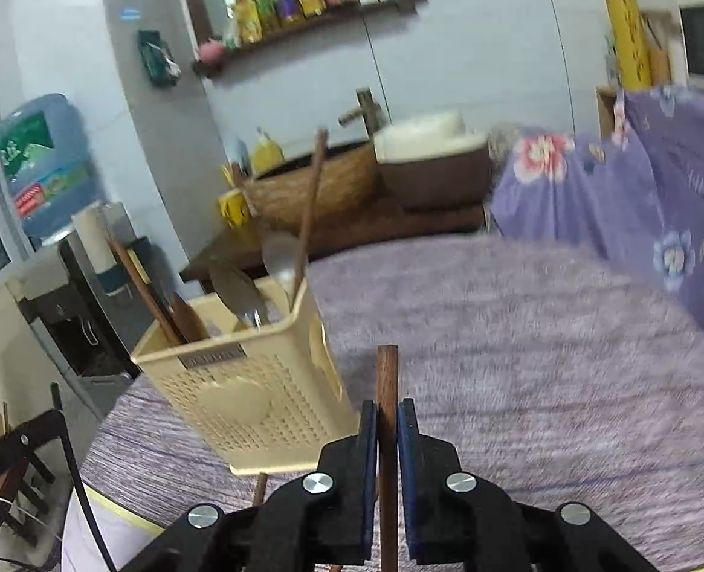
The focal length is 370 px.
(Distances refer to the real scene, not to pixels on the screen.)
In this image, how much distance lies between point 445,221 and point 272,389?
0.602 metres

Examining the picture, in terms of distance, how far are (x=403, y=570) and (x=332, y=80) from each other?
47.68 inches

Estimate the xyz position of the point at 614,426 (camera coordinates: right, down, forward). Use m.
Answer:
(0.208, 0.109, 0.226)

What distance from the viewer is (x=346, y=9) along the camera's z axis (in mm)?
849

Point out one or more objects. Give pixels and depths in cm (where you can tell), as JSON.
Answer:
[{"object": "brown wooden chopstick", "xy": [387, 374]}, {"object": "basket", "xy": [247, 392], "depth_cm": 24.5}]

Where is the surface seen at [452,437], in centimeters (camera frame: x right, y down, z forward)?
(8.2, 12.6, 28.2)

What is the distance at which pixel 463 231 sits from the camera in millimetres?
767

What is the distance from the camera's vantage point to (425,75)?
3.280 feet

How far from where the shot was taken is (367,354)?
410 millimetres

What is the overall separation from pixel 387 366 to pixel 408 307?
1.098 feet

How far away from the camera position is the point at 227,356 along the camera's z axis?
0.753 ft

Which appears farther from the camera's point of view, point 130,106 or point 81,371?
point 81,371

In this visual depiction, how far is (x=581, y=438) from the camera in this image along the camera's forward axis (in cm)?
23.2

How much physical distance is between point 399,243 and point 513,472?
459 mm

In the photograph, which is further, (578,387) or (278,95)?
(278,95)

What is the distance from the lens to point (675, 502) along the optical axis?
0.147 meters

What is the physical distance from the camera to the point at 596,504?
181 millimetres

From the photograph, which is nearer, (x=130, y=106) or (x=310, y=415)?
(x=310, y=415)
